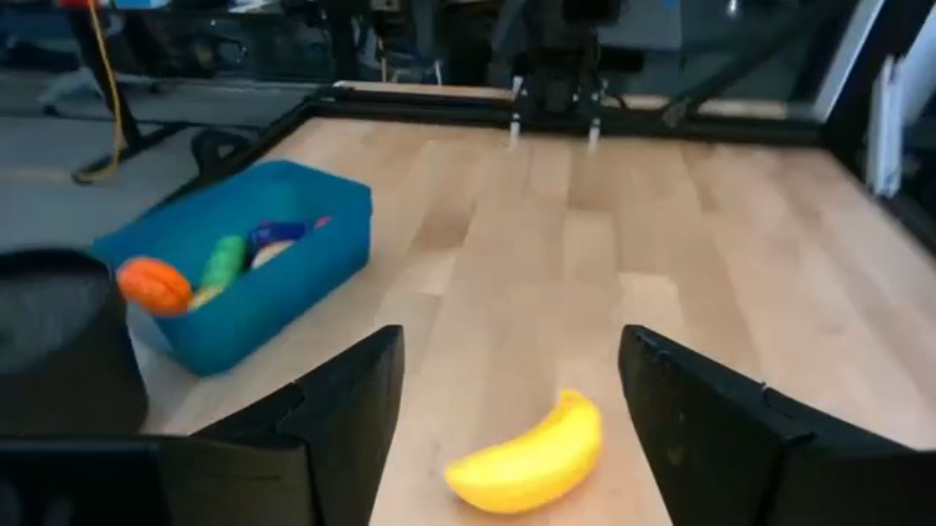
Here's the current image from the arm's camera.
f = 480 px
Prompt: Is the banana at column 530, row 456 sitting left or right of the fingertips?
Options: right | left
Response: right

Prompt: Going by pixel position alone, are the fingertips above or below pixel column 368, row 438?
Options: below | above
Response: above

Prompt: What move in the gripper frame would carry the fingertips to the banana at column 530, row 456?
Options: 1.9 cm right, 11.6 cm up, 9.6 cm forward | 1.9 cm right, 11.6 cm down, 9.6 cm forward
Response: 1.9 cm right, 11.6 cm down, 9.6 cm forward

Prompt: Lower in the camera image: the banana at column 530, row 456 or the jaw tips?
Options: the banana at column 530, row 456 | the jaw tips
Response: the banana at column 530, row 456

